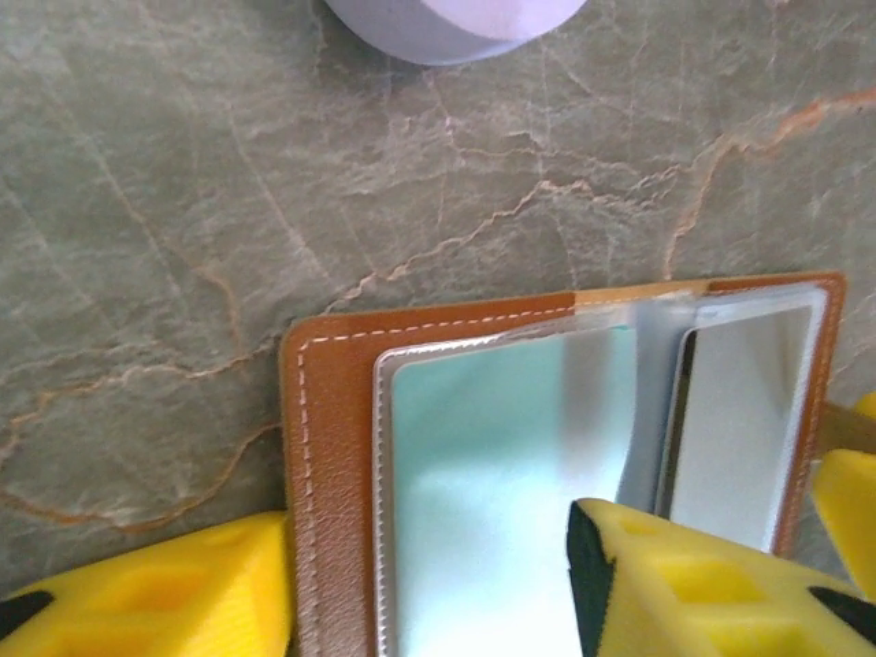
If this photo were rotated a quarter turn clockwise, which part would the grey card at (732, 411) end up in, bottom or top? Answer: bottom
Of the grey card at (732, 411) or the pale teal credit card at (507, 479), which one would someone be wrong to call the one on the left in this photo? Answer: the grey card
